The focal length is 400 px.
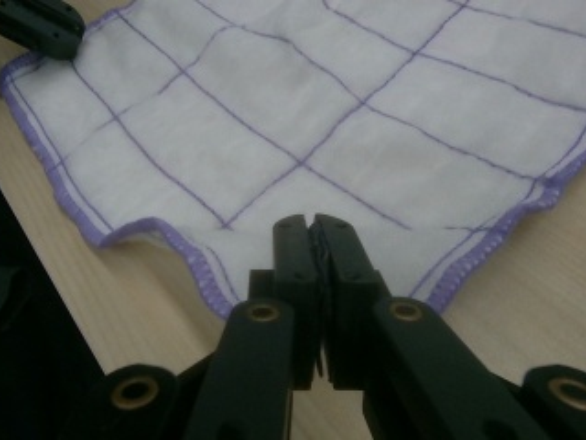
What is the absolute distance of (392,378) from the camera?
62mm

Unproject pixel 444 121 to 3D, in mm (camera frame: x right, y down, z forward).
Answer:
(67, -44, 181)

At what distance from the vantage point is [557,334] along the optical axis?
0.445 ft

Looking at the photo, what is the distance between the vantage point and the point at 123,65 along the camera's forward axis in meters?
0.226

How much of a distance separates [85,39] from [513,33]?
0.243m

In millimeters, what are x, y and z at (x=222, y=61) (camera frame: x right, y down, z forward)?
(-39, -87, 217)

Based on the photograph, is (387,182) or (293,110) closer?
(387,182)

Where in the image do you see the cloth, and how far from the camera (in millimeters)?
(361, 110), 189 millimeters

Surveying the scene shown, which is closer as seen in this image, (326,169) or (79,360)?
(326,169)

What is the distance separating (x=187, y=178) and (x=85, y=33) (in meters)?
0.142

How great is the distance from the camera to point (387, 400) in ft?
0.217

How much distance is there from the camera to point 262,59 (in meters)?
0.214

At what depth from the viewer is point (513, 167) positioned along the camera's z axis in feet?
0.546

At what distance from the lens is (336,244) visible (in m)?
0.092

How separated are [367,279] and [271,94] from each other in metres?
0.145

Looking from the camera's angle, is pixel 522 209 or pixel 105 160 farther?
pixel 105 160

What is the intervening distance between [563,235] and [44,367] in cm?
28.6

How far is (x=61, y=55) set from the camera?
0.744ft
